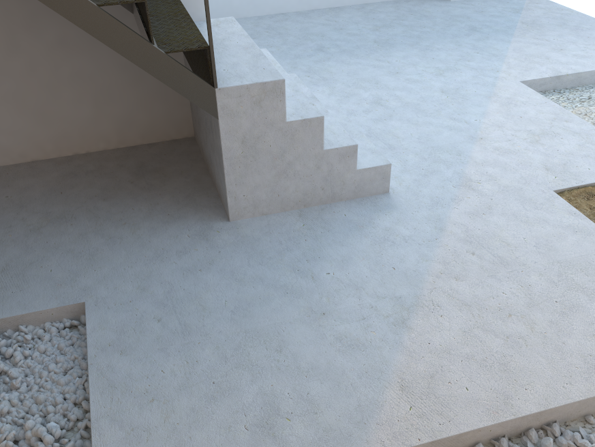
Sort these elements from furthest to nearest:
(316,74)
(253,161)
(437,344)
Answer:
(316,74), (253,161), (437,344)

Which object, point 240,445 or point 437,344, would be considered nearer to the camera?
point 240,445

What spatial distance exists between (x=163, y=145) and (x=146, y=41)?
1455 mm

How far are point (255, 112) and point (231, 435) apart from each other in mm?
1587

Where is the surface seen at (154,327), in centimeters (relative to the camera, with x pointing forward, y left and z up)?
(258, 62, -45)

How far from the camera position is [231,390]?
2270 mm

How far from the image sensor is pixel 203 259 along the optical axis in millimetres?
2999

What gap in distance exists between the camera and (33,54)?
3.65 metres

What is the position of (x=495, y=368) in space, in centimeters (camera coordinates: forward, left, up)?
(234, -78, -57)

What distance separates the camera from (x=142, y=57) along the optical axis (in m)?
2.72

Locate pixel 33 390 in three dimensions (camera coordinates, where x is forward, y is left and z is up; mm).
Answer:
(2389, 1083, -679)

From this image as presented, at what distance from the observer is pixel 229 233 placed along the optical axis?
320 cm

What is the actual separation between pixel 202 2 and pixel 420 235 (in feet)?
6.42

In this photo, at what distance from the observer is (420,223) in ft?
10.6

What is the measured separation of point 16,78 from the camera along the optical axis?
12.1 ft

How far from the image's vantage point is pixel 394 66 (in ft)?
17.3

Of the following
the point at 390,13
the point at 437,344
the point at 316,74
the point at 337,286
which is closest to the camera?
the point at 437,344

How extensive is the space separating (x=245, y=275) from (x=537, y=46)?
13.2ft

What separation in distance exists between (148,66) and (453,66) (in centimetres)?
321

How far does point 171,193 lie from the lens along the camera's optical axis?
3.56m

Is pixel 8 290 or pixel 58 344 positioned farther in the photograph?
pixel 8 290

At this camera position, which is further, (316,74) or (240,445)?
(316,74)

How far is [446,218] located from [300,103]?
3.25 ft
